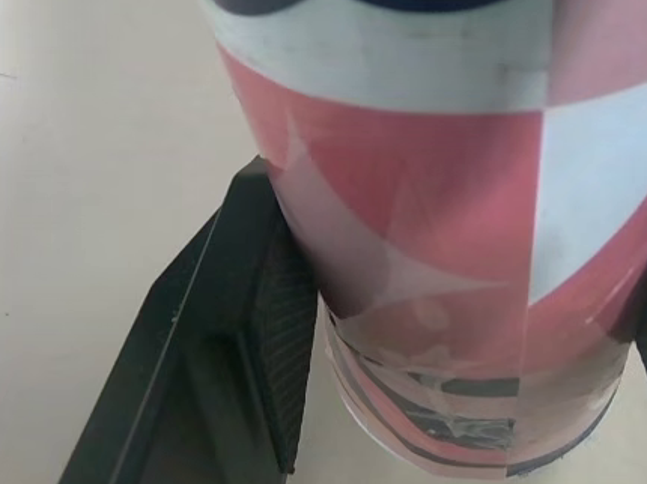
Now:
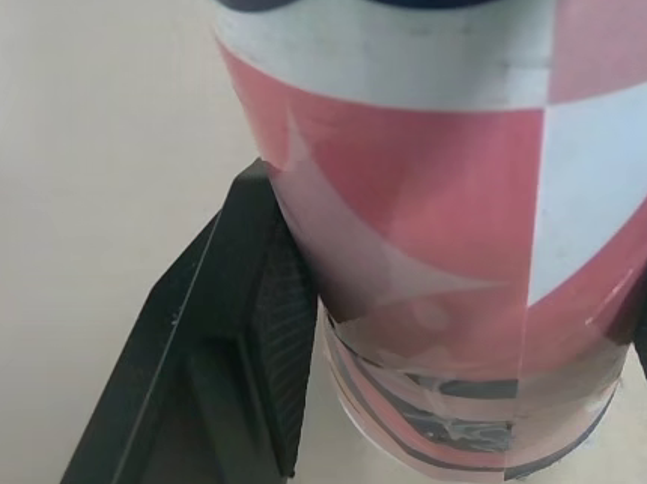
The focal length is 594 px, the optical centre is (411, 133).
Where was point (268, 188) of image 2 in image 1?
on the gripper
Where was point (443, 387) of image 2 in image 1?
on the gripper
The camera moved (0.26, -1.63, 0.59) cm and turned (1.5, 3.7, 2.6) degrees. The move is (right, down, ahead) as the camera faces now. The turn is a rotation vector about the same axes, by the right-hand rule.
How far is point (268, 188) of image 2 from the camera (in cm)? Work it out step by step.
Match in image 1: it moves with the camera, so can't triangulate
Estimated depth ≈ 7.2 cm
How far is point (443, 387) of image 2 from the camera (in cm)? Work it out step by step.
Match in image 1: it moves with the camera, so can't triangulate
Estimated depth ≈ 7.0 cm
